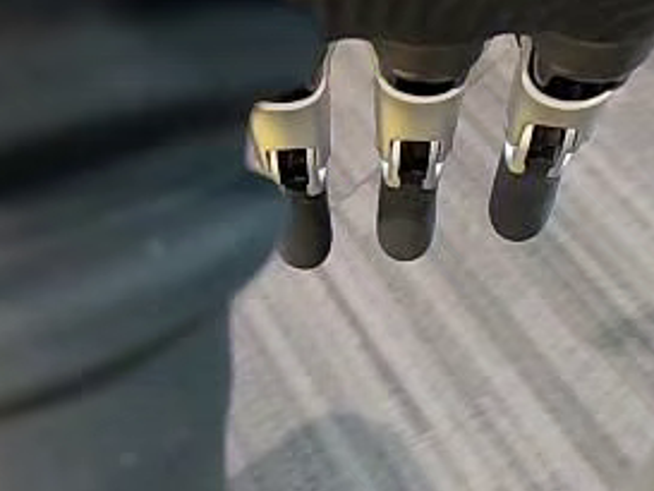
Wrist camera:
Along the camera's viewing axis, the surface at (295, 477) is 69.5 cm out.
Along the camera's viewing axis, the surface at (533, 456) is 59.0 cm out.
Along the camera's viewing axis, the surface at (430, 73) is 12.4 cm out.
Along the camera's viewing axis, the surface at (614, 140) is 64.2 cm out.
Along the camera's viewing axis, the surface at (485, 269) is 66.4 cm out.
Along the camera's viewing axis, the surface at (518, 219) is 17.1 cm out.
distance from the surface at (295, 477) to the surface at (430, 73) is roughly 62.8 cm
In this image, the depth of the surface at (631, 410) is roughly 56.4 cm.
